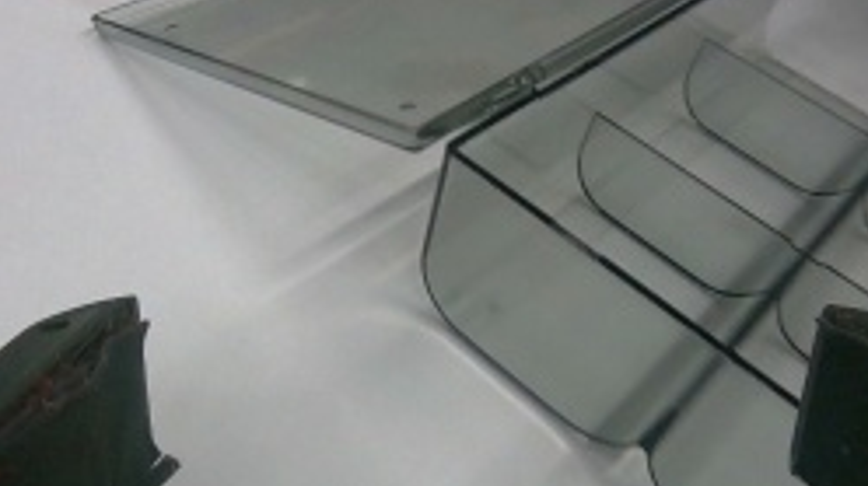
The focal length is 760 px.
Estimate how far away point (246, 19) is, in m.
0.229
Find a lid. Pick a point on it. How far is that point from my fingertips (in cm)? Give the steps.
Where the fingertips would meet: at (471, 358), depth ≈ 11.2 cm
Lid: at (400, 26), depth ≈ 24.0 cm
Forward = object depth - fingertip depth = 24.0 - 11.2 = 12.8 cm
Right of the fingertips ≈ -1.0 cm
Down from the fingertips ≈ -9.8 cm
Straight-line distance = sqrt(forward^2 + right^2 + down^2) = sqrt(12.8^2 + (-1.0)^2 + (-9.8)^2) = 16.2 cm
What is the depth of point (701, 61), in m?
0.222
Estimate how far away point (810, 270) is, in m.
0.196
